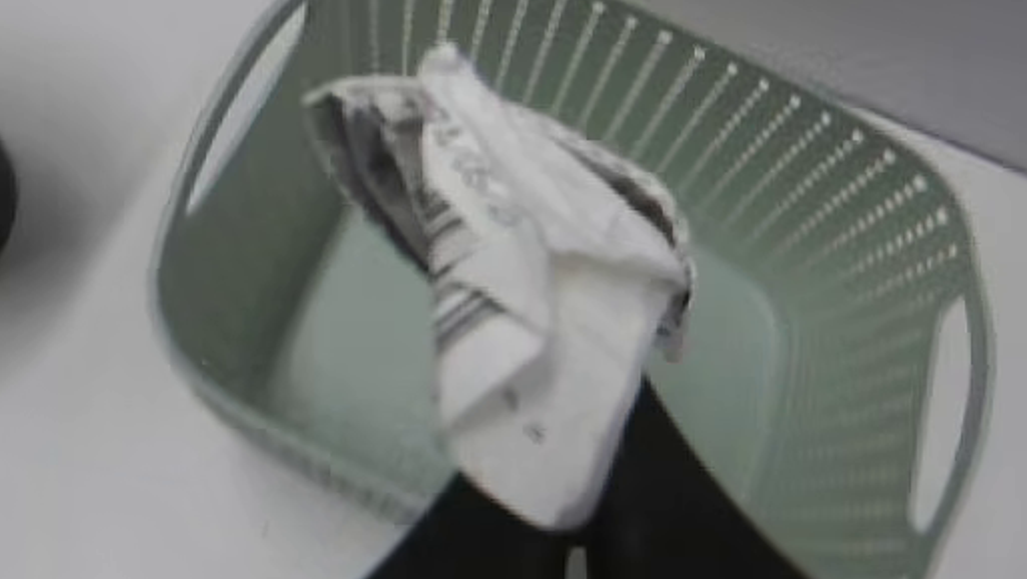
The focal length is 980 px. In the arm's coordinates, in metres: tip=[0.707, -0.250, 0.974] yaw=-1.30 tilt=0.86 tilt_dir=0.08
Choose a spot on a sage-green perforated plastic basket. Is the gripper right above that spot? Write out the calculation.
Sage-green perforated plastic basket: at (827, 209)
Where the gripper would land: (434, 571)
Gap right in the picture ≈ 0.120 m
Gap up in the picture ≈ 0.111 m
Picture right, in the arm's axes = (cos(yaw), sin(yaw)) = (cos(-1.30), sin(-1.30)) = (0.267, -0.964)
Picture up, in the arm's axes = (-sin(yaw), cos(yaw)) = (0.964, 0.267)
Move = gap right · picture right + gap up · picture up = 0.120 · (0.267, -0.964) + 0.111 · (0.964, 0.267) = (0.139, -0.086) m
New position = tip + move = (0.707, -0.250) + (0.139, -0.086) = (0.846, -0.336) m
Length of the move = √(0.139² + (-0.086)²) = 0.163 m
Lined up (within 0.02 m)? 0.163 ≥ 0.02, so no
